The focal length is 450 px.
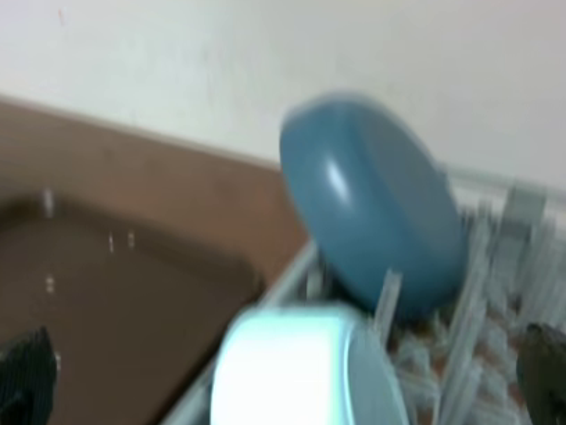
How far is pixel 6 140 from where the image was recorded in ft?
2.178

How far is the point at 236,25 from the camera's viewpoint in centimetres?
61.1

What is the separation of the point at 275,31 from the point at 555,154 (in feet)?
1.257

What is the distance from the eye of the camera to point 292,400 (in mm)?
170

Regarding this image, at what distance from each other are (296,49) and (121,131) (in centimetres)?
33.2

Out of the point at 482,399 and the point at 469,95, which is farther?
the point at 469,95

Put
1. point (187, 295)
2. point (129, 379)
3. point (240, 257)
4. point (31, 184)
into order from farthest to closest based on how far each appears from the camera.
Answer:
point (31, 184), point (240, 257), point (187, 295), point (129, 379)

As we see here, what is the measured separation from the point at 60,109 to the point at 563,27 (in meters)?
0.775

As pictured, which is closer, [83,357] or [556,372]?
[556,372]

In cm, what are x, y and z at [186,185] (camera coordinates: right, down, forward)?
(-12.5, -3.5, 58.6)

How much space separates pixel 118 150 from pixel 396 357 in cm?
51.1

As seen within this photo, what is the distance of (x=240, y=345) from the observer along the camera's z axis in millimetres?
190

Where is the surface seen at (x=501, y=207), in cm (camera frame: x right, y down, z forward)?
(22.0, -0.5, 44.7)

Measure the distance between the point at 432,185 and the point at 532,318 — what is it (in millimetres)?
147

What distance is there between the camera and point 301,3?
567mm

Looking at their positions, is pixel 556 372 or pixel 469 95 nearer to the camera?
pixel 556 372

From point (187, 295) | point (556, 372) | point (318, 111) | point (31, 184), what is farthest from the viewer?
point (31, 184)

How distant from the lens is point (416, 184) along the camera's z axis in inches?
13.65

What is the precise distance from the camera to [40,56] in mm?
772

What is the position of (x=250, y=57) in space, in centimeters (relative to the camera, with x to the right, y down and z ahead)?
(-4.5, -21.6, 62.2)

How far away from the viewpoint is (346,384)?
0.174 meters

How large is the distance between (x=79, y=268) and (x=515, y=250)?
0.420 meters

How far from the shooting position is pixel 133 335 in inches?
13.53
